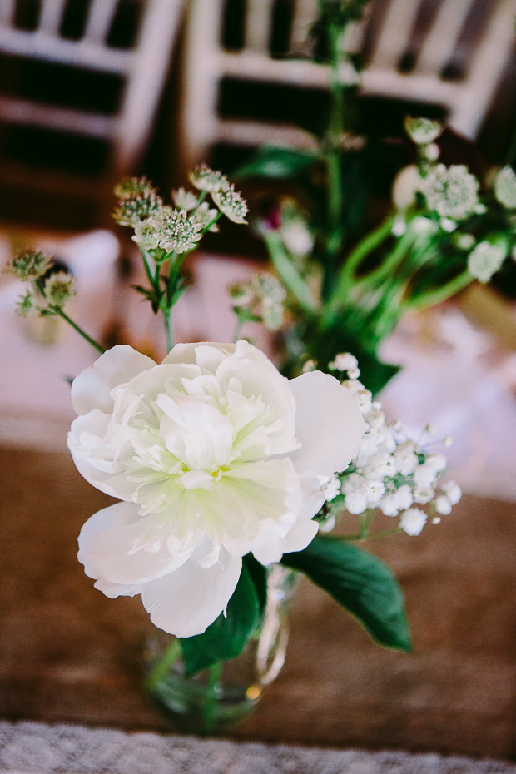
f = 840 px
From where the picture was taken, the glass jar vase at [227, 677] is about 18.9 inches away.
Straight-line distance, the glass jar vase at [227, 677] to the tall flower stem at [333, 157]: 13.7 inches.
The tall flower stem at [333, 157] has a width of 0.4 inches.
